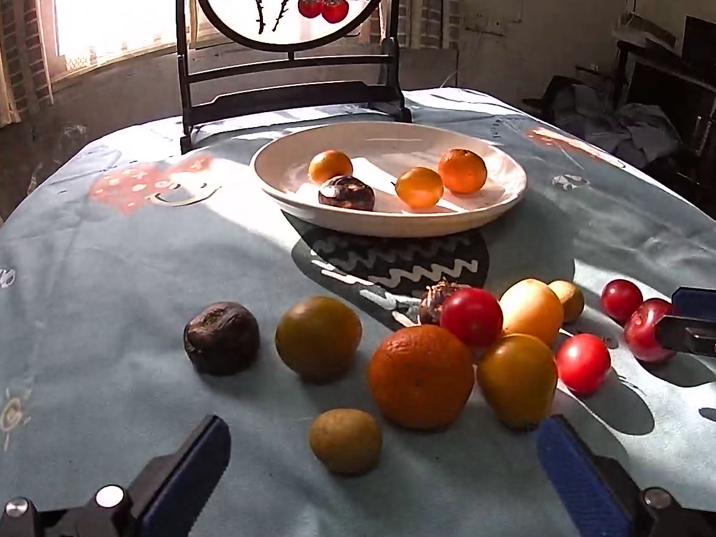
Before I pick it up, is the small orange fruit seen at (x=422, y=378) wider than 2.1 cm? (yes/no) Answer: Yes.
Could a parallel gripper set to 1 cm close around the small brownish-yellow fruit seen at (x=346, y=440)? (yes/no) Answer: No.
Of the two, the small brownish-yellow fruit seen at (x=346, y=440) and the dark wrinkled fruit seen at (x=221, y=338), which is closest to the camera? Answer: It's the small brownish-yellow fruit.
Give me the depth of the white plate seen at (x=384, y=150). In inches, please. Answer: Maybe 16.6 in.
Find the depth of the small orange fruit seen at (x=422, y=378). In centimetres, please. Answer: I'd estimate 15.1 cm.
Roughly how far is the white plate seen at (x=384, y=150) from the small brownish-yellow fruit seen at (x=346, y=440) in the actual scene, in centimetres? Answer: About 36.9 cm, straight-line.
